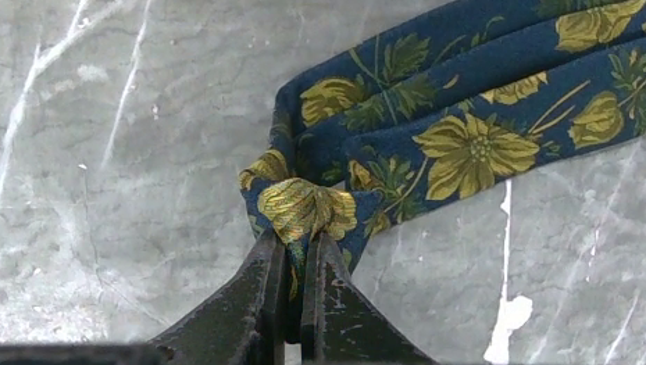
Give the 3D distance separating pixel x=393, y=54 and pixel x=17, y=293.
[A] 148 mm
[B] 39 mm
[C] 76 mm
Answer:
A
Pixel x=228, y=14 from pixel x=510, y=215, distance?
[A] 123 mm
[B] 411 mm
[C] 225 mm
Answer:
A
For this image, determine the depth of pixel x=393, y=54.
[A] 202 mm
[B] 340 mm
[C] 571 mm
Answer:
A
Is it more than 450 mm from the camera to pixel x=179, y=261?
[A] Yes
[B] No
Answer:
B
Taking 110 mm as the threshold, is pixel x=545, y=125 beyond it from the camera?
[A] Yes
[B] No
Answer:
A
